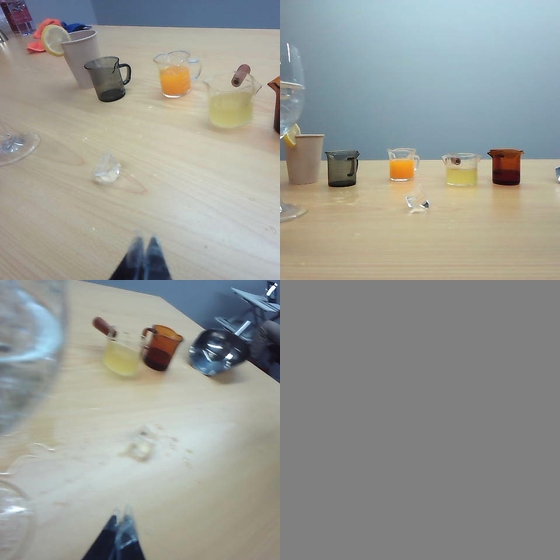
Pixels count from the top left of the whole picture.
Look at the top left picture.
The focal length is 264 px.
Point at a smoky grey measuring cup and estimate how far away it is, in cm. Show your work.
Location: (107, 79)
Opposite edges: (102, 57), (121, 98)
Span in the image = √((121 − 102)² + (98 − 57)²) = 45 px
Real span ≈ 8.0 cm
Depth = focal length × real span ÷ span in the image = 264 × 8.0 ÷ 45 = 46.9 cm
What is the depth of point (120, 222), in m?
0.254
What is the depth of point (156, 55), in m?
0.619
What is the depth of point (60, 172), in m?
0.325
